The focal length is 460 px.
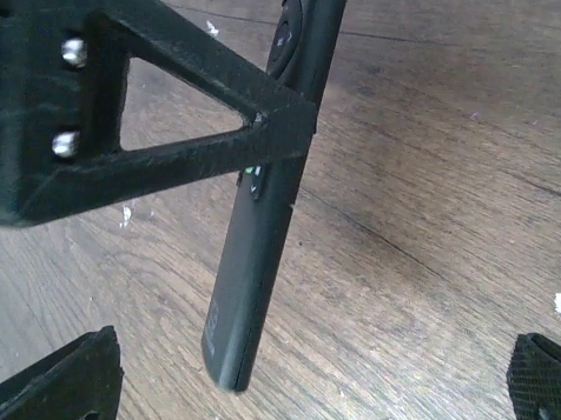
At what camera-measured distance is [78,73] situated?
101 millimetres

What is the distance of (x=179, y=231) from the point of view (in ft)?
0.928

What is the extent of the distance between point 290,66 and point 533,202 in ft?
0.299

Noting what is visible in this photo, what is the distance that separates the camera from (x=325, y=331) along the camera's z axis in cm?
20.3

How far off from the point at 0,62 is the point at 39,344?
0.387 meters

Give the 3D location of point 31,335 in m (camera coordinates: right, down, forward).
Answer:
(-0.223, 0.113, 0.431)

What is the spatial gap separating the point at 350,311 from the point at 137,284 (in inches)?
6.74

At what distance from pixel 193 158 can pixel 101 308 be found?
0.860ft

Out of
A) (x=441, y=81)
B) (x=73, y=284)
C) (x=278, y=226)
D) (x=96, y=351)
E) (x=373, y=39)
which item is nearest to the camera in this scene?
(x=96, y=351)

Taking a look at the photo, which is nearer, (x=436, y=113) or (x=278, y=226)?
(x=278, y=226)

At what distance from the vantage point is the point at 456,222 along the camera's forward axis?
0.165 meters

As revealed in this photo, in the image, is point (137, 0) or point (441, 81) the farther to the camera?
point (441, 81)

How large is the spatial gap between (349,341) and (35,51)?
0.154 m

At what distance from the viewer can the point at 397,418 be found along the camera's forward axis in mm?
177

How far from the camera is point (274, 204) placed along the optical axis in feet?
0.449

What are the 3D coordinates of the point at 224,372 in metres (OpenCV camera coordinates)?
(-0.017, 0.050, 0.145)

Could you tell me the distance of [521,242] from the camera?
149mm

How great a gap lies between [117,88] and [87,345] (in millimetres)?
59

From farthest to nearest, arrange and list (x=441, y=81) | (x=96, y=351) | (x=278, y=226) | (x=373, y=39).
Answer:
(x=373, y=39)
(x=441, y=81)
(x=278, y=226)
(x=96, y=351)

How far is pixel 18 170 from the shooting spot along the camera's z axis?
9.6cm

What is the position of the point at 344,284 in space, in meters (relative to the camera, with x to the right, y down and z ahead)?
(0.028, 0.032, 0.198)

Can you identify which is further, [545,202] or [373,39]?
[373,39]

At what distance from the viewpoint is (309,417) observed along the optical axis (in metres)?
0.207
